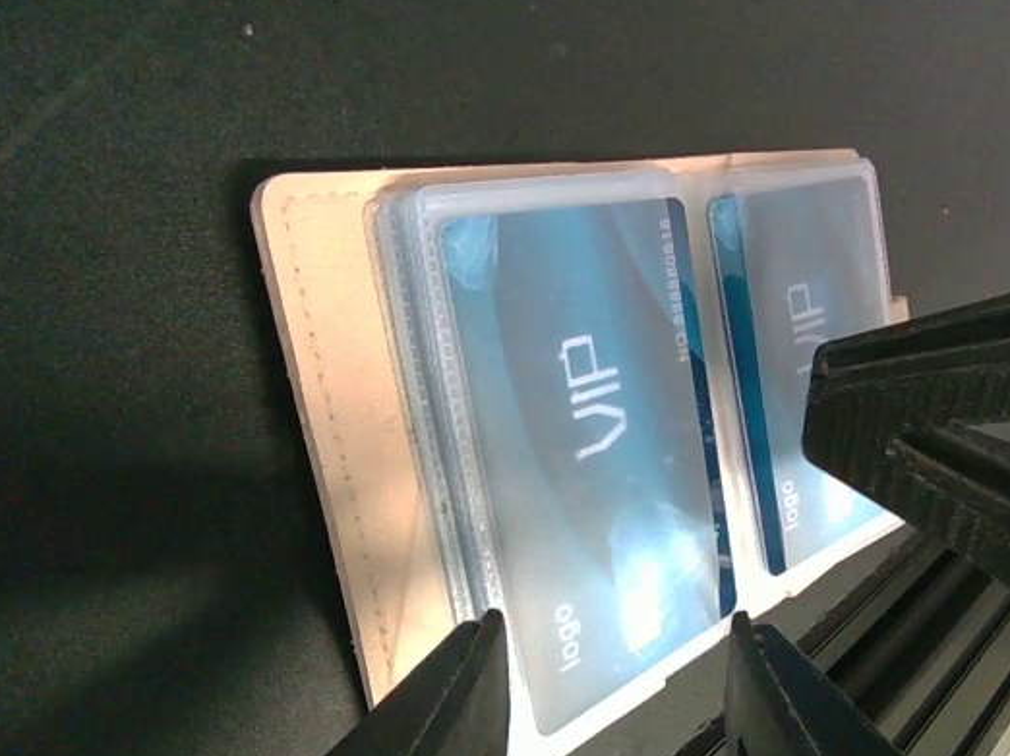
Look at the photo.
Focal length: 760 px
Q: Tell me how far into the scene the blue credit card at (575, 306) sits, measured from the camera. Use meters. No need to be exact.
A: Around 0.13 meters.
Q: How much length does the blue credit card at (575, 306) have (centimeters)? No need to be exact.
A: Around 9 centimeters long.
